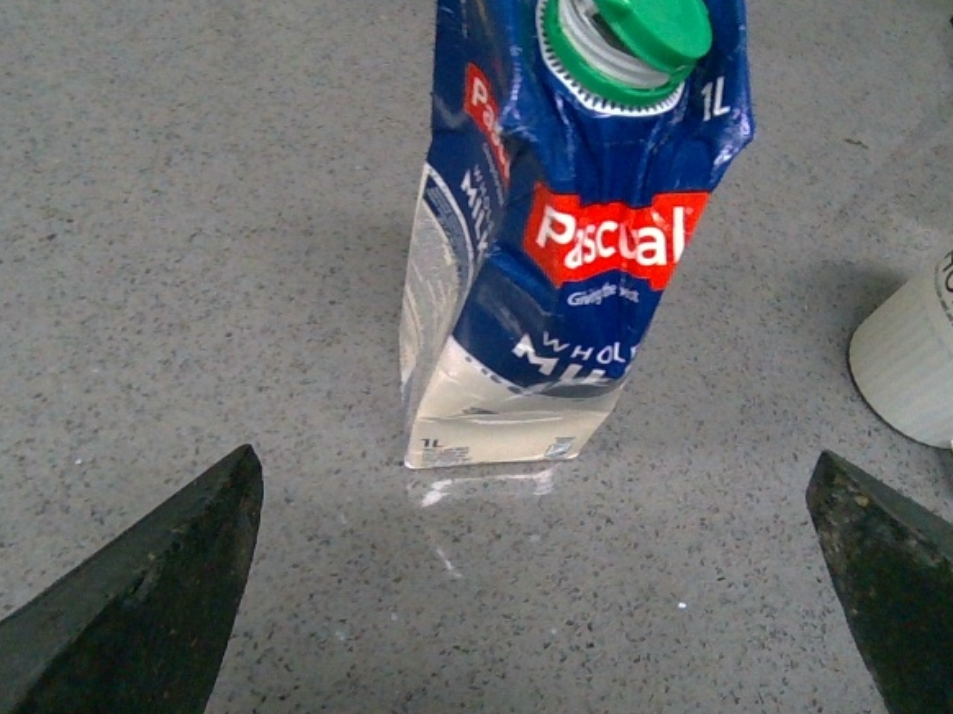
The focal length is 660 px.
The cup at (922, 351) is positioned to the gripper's right.
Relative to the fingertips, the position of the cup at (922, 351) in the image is higher.
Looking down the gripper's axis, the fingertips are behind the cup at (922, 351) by 16.1 cm.
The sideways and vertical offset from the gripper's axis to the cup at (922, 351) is 18.4 cm to the right and 6.7 cm down.
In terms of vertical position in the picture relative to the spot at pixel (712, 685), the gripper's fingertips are further up.
